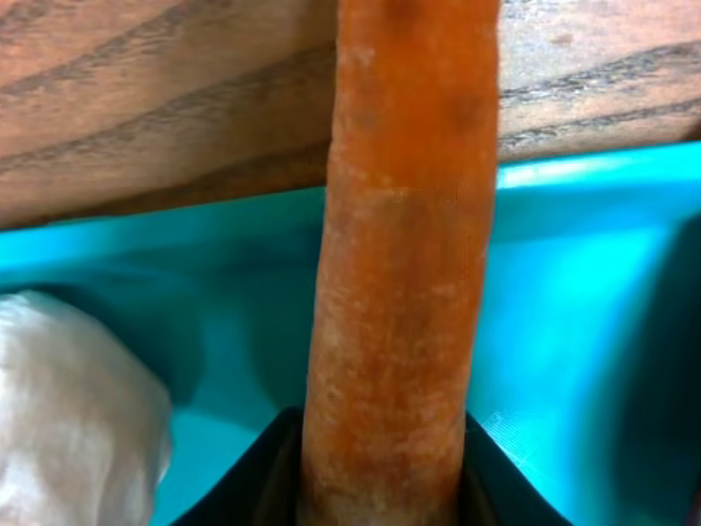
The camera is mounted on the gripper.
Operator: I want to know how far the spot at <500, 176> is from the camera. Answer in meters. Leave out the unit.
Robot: 0.069
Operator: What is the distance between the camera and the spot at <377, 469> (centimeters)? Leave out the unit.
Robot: 6.7
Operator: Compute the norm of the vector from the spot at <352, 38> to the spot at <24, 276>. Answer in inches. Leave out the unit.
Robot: 2.9
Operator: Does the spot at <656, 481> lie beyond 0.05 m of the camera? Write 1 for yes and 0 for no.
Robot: 1
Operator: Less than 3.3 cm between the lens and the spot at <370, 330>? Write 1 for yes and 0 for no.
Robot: 0
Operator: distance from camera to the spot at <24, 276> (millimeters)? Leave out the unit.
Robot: 89
